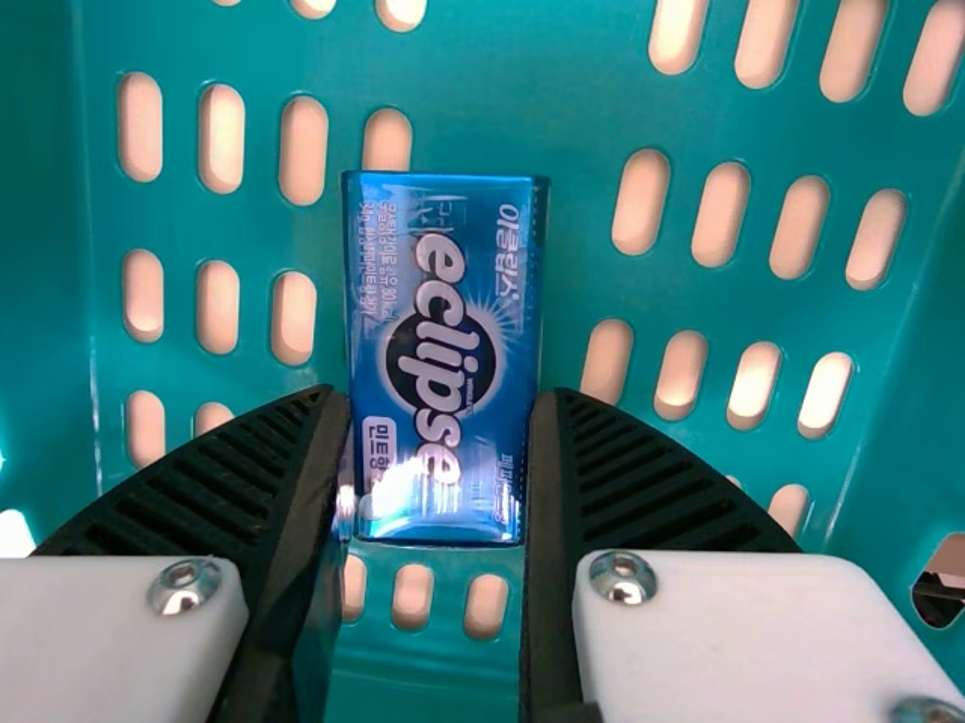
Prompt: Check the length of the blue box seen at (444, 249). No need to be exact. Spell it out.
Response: seven centimetres

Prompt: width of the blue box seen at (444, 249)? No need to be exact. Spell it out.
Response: four centimetres

